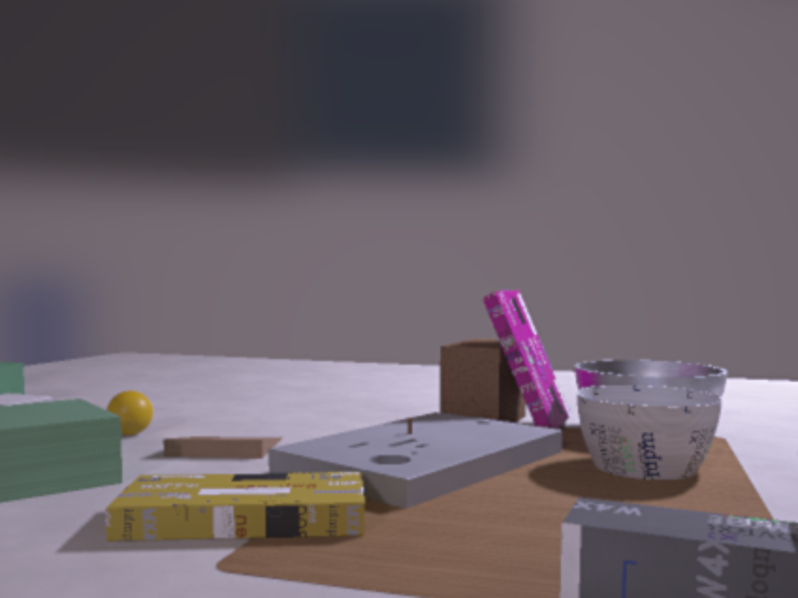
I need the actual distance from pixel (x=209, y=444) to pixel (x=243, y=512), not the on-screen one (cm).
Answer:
21.1 cm
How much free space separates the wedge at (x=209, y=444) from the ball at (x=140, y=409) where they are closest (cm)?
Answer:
4.5 cm
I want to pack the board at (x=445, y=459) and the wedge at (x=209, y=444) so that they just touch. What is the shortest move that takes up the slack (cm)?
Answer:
4.3 cm
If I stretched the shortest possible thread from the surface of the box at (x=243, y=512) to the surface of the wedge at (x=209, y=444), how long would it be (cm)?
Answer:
12.8 cm
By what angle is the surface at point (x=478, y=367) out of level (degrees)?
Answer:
90°
